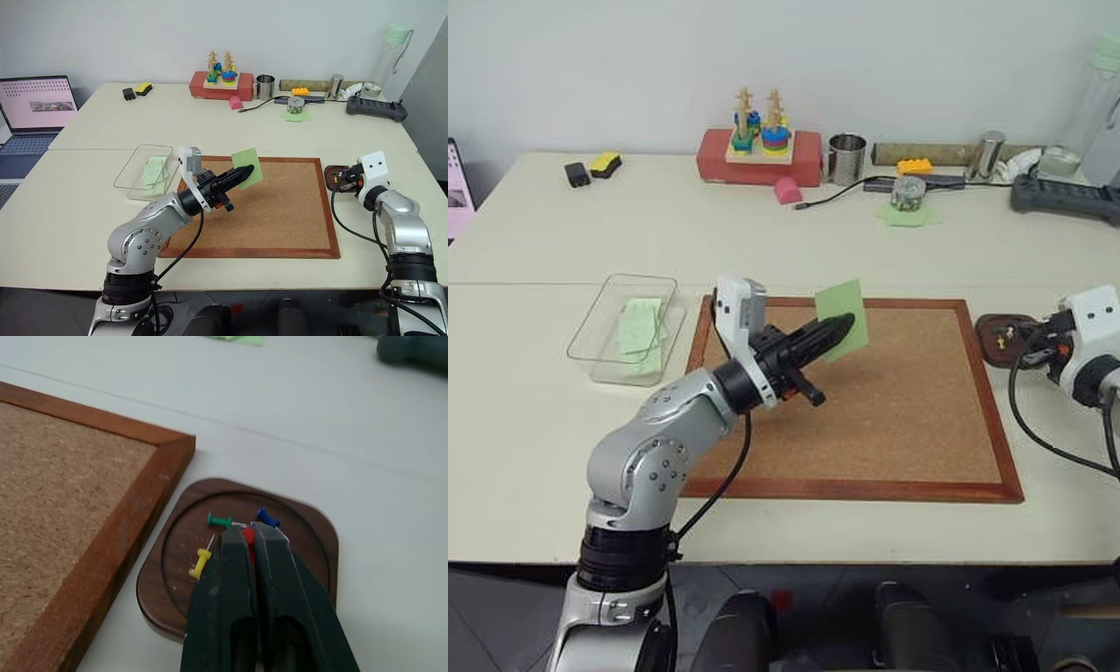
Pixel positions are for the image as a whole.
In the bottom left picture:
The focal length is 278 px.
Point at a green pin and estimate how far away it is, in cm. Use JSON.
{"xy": [218, 521], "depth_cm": 14.2}
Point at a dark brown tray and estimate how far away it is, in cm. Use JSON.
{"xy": [309, 523], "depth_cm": 15.0}
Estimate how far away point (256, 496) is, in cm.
15.7
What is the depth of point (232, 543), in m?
0.079
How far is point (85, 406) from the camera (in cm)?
18.7
